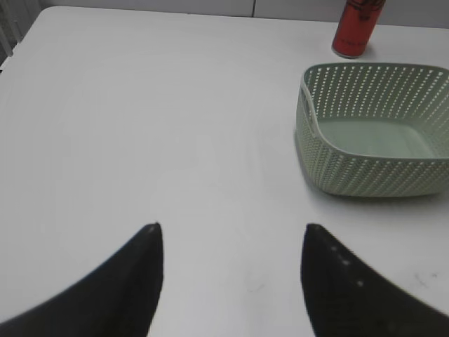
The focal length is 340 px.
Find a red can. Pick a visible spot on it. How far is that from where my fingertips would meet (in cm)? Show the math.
Where the fingertips would meet: pixel (232, 252), depth ~ 12.0 cm
Red can: pixel (356, 27), depth ~ 55.6 cm
Ahead = object depth - fingertip depth = 55.6 - 12.0 = 43.6 cm
Right of the fingertips ~ 20.6 cm
Down from the fingertips ~ -24.4 cm
Distance = sqrt(ahead**2 + right**2 + down**2) = sqrt(43.6**2 + 20.6**2 + (-24.4)**2) = 54.0 cm
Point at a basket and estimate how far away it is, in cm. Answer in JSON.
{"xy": [372, 140], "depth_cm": 46.4}
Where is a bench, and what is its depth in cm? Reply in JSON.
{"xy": [140, 105], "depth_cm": 49.9}
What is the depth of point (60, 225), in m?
0.369
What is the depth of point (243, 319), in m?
0.313
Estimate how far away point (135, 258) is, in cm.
9.1
